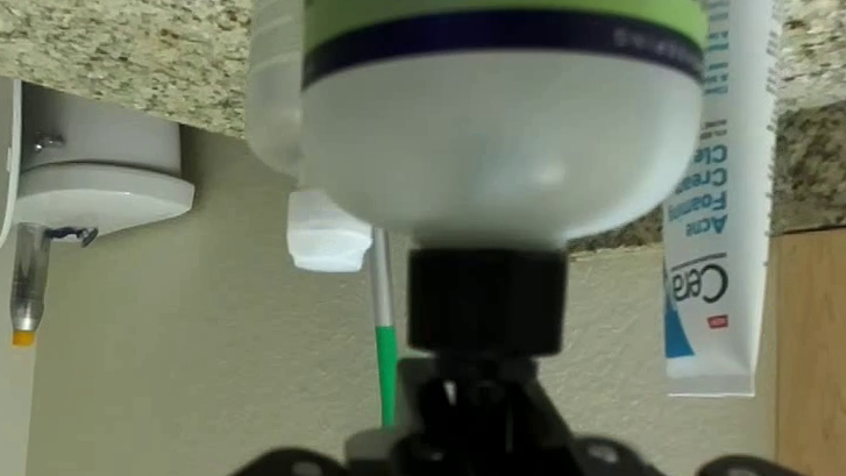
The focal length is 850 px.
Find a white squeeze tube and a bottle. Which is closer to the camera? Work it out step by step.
White squeeze tube: at (715, 210), depth ≈ 27.1 cm
Bottle: at (507, 20), depth ≈ 11.6 cm
Depths: 11.6 < 27.1
Closer to the camera: bottle
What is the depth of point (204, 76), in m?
0.561
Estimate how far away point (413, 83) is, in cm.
12.1
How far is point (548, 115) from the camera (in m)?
0.118
